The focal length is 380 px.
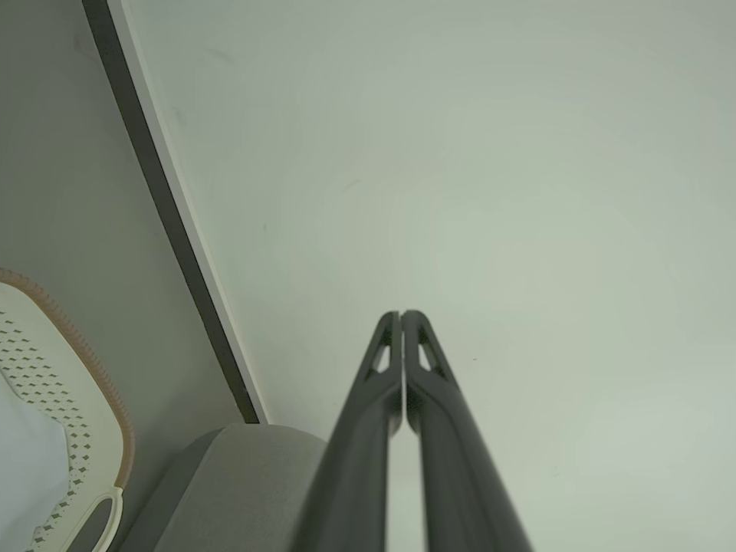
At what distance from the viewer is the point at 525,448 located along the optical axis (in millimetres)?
934

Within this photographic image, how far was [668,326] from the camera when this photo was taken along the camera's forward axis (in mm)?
717

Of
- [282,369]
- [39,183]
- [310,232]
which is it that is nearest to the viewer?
[39,183]

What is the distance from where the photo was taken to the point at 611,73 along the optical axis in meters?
0.54

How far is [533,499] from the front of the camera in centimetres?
103.1

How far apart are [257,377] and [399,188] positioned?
0.58 meters

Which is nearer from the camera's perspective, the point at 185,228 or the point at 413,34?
the point at 413,34

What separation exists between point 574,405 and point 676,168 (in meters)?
0.56

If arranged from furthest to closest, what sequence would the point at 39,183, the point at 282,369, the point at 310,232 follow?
the point at 282,369 → the point at 310,232 → the point at 39,183

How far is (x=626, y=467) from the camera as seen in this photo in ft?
3.03

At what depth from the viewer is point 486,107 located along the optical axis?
1.915 feet

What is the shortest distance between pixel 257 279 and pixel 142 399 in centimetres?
29.6

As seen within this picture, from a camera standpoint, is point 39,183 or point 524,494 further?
point 524,494

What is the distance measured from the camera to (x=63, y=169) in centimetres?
54.6

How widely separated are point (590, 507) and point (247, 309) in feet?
3.69

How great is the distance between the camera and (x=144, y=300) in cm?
68.7

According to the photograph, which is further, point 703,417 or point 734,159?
point 703,417

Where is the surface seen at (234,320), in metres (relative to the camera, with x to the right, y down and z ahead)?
(-0.295, 0.099, 0.846)

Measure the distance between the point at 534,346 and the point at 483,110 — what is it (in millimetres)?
494

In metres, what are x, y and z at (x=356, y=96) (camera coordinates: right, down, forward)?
(-0.016, -0.283, 0.601)

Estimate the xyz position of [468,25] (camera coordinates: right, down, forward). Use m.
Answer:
(0.144, -0.361, 0.537)

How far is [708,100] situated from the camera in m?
0.53

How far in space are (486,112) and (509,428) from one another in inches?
29.09
